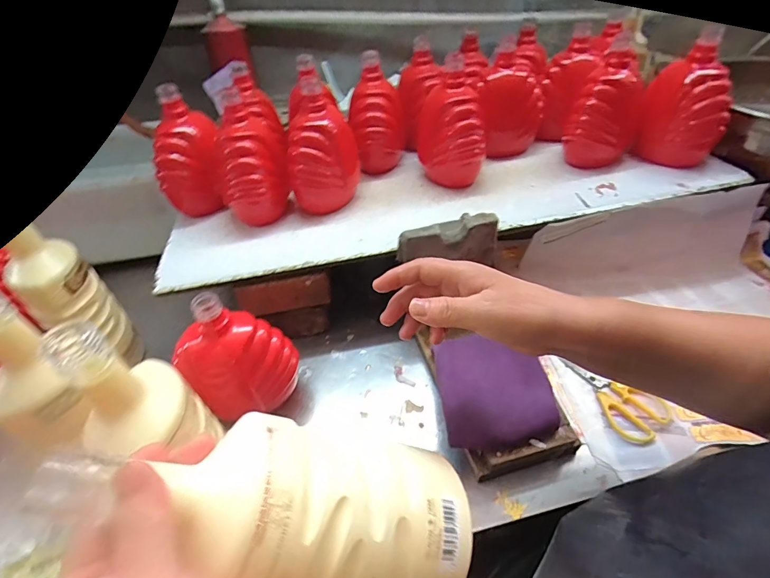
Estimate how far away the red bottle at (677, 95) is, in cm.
60.7
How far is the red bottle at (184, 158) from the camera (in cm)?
56.4
